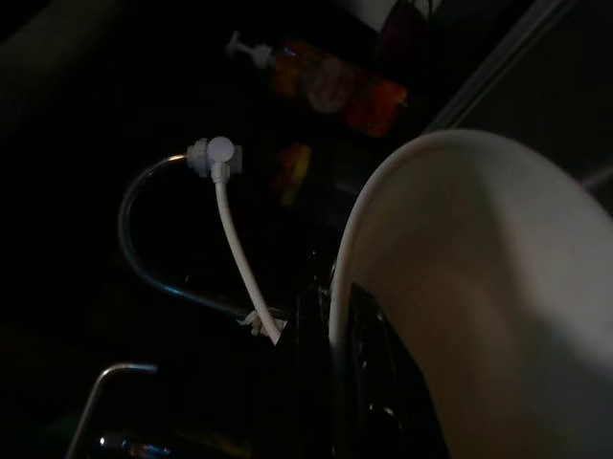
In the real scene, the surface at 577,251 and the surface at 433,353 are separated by 6 centimeters, point to point.
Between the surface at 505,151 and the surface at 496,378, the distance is 8 centimeters.
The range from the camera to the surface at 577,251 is 14 centimeters.
